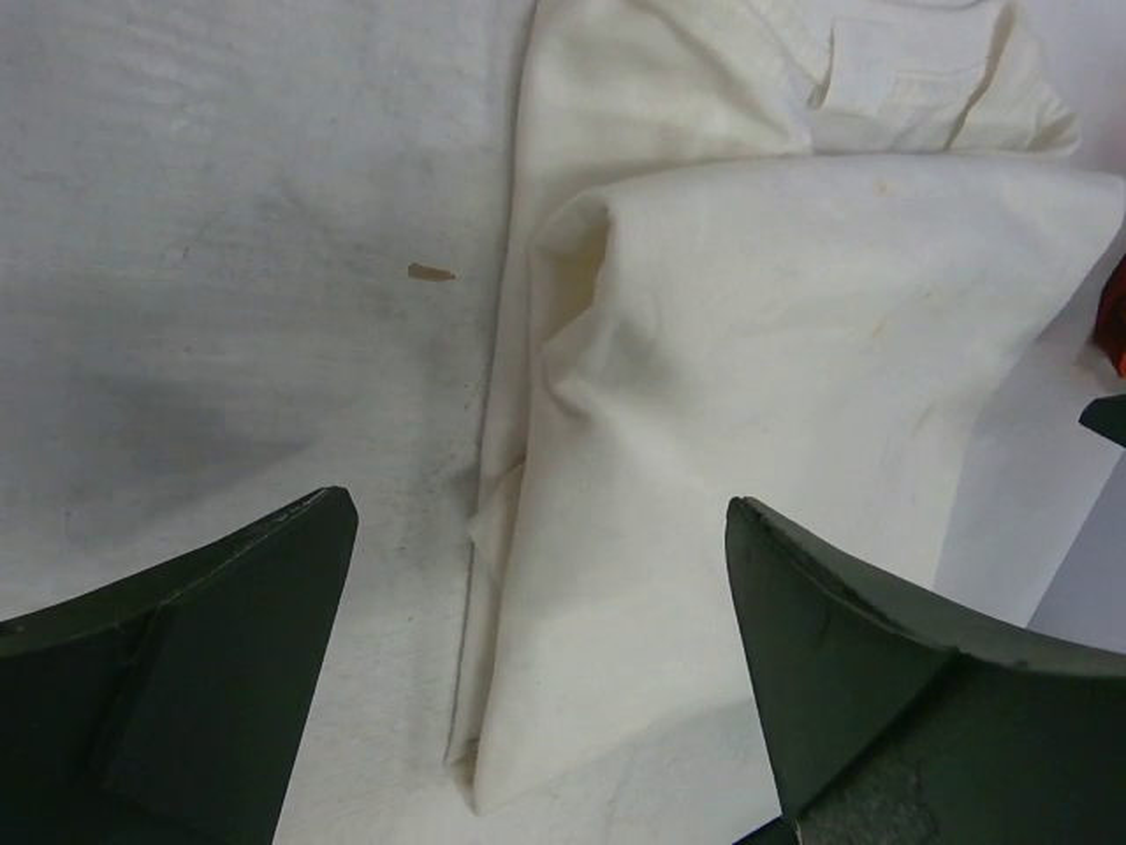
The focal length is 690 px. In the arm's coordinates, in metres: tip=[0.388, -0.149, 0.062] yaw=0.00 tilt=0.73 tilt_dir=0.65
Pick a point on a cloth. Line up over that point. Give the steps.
Cloth: pixel (639, 87)
Spot straight below the gripper: (439, 429)
Gap right in the image ~ 0.061 m
Gap up in the image ~ 0.082 m
Image right, in the arm's axes = (cos(yaw), sin(yaw)) = (cos(0.00), sin(0.00)) = (1.000, 0.000)
Image up, in the arm's axes = (-sin(yaw), cos(yaw)) = (0.000, 1.000)
Move = gap right * image right + gap up * image up = 0.061 * (1.000, 0.000) + 0.082 * (0.000, 1.000) = (0.061, 0.082) m
New position = tip + move = (0.388, -0.149) + (0.061, 0.082) = (0.449, -0.067) m
Length of the move = sqrt(0.061**2 + 0.082**2) = 0.102 m
Lined up to begin with (within 0.02 m)? 0.102 >= 0.02, so no
